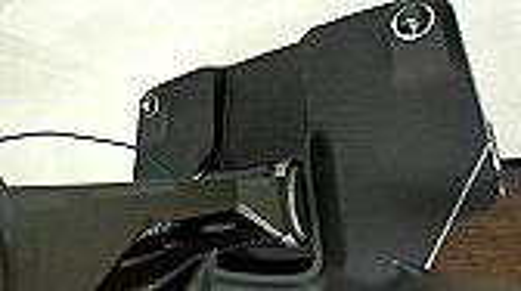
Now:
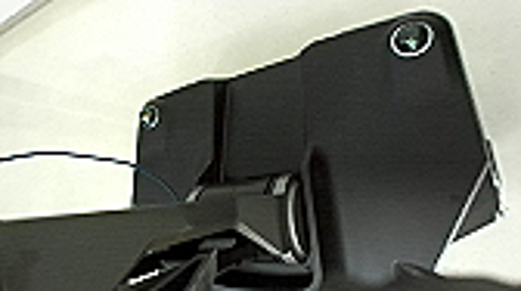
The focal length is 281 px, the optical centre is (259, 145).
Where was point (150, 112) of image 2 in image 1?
[150, 100]
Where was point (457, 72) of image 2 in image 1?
[458, 54]
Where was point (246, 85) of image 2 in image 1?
[246, 72]
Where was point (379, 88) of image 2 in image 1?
[380, 71]
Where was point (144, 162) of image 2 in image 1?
[144, 151]
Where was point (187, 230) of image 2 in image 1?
[188, 207]
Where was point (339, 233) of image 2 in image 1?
[339, 217]
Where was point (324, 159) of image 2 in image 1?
[324, 143]
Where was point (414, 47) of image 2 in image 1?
[415, 29]
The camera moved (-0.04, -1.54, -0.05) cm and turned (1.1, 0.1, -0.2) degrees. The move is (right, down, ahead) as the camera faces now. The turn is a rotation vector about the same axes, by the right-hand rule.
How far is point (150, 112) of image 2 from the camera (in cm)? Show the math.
Match in image 1: (150, 100)
Lens distortion: small
Without the rotation = (150, 100) rotated by (-1.1, -0.1, 0.2) degrees = (150, 105)
Shift in y = 105 - 112 = -7 px, too small to triangulate
Estimated depth ≈ 62.9 cm
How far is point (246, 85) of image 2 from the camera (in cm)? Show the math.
Match in image 1: (246, 72)
Lens distortion: small
Without the rotation = (246, 72) rotated by (-1.1, -0.1, 0.2) degrees = (246, 78)
Shift in y = 78 - 85 = -7 px, too small to triangulate
Estimated depth ≈ 59.5 cm
